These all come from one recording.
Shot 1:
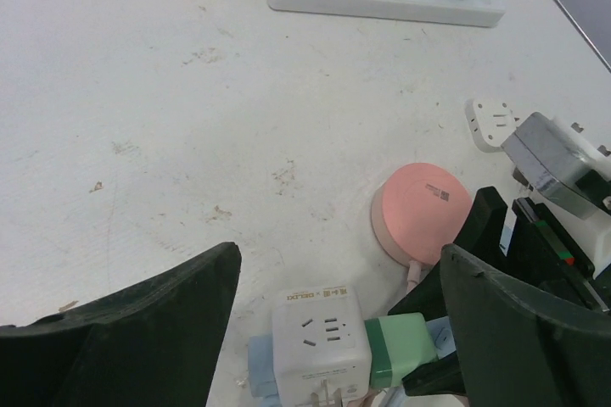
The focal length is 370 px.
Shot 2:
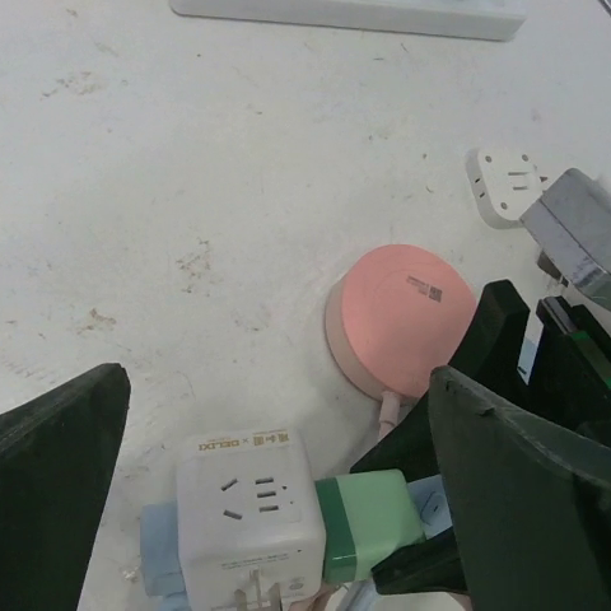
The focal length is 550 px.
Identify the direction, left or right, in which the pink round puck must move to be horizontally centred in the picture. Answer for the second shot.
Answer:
left
